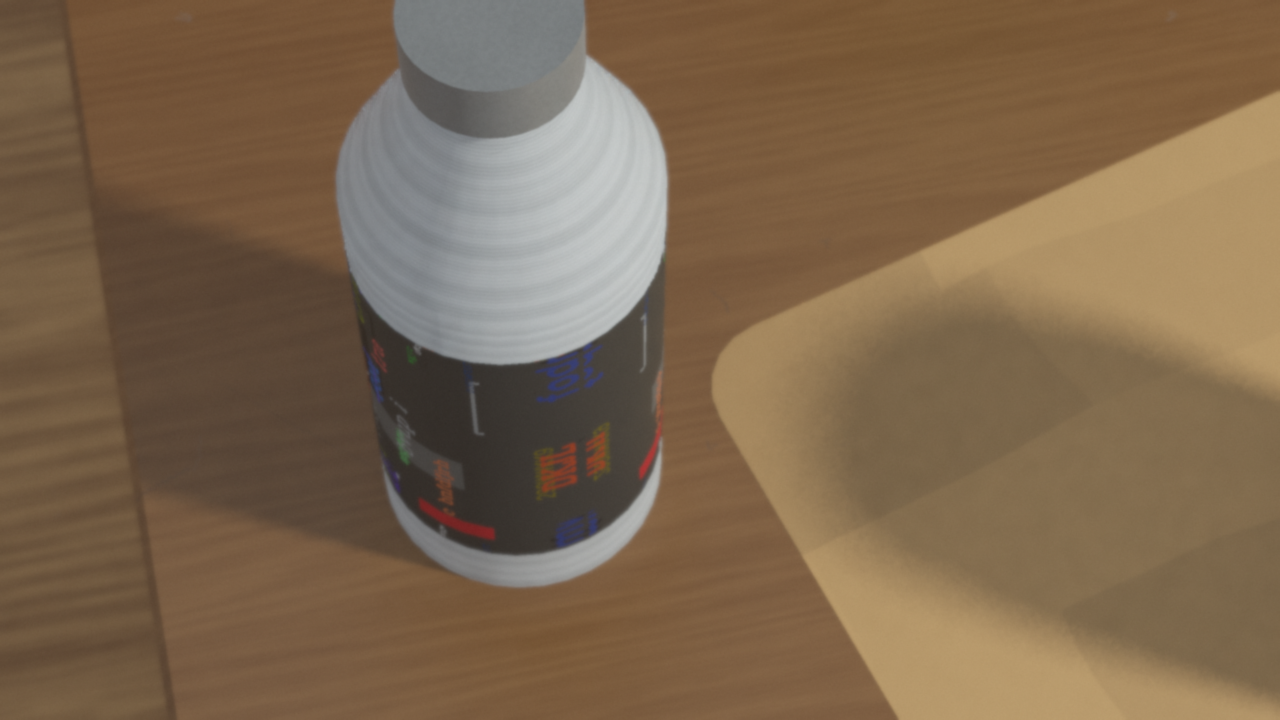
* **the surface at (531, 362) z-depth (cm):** 47
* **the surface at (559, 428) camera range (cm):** 50
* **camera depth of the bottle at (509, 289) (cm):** 46
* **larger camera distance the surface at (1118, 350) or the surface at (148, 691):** surface at (148, 691)
